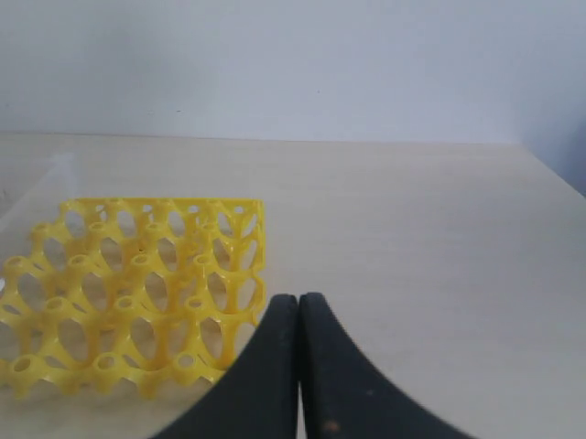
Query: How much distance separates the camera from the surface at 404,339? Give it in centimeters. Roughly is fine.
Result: 37 cm
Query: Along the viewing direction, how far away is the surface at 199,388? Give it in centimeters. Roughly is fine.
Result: 31 cm
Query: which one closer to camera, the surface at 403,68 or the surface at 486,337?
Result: The surface at 486,337
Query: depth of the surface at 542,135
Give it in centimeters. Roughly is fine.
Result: 72 cm
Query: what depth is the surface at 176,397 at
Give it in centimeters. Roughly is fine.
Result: 31 cm
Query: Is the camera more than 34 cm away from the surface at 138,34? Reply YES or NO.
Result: YES
